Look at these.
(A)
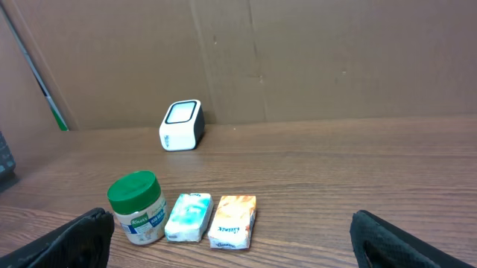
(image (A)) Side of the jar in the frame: left.
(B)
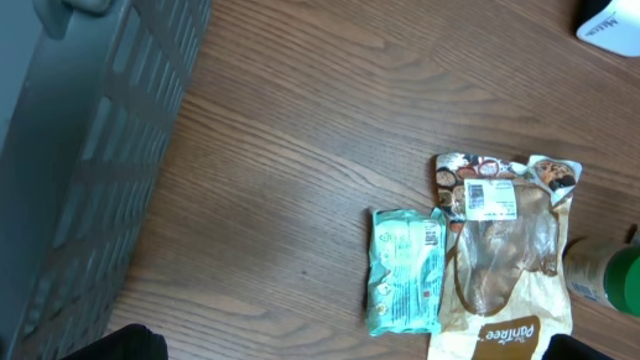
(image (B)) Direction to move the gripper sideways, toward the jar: right.
